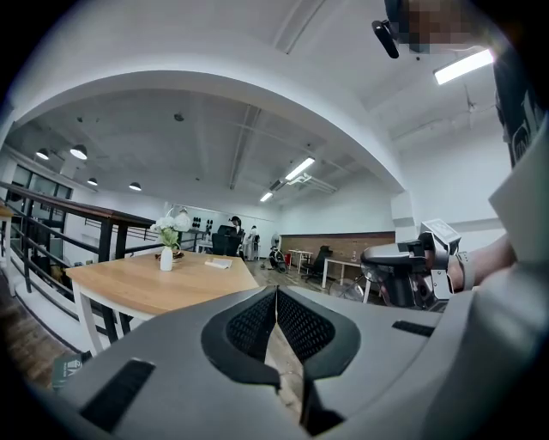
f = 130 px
Q1. Please tell me the depth of pixel (195, 191) as seen from the camera. Use centimetres.
A1. I'd say 538 cm.

Q2. What is the depth value of pixel (191, 299)? Use centimetres.
A2. Somewhere near 36 cm.

Q3. Pixel (262, 168) is how far from the camera? Use centimetres.
A3. The camera is 438 cm from pixel (262, 168).

Q4. How far does pixel (333, 131) lie from the point of view of this shot? Use centimetres.
A4. It's roughly 113 cm from the lens.

Q5. Does pixel (350, 114) appear closer to the camera than pixel (256, 113) in this picture? Answer yes or no.
A5. Yes

Q6. What's the distance from my viewpoint to pixel (179, 263)? Use centimetres.
A6. It's roughly 74 cm from the lens.

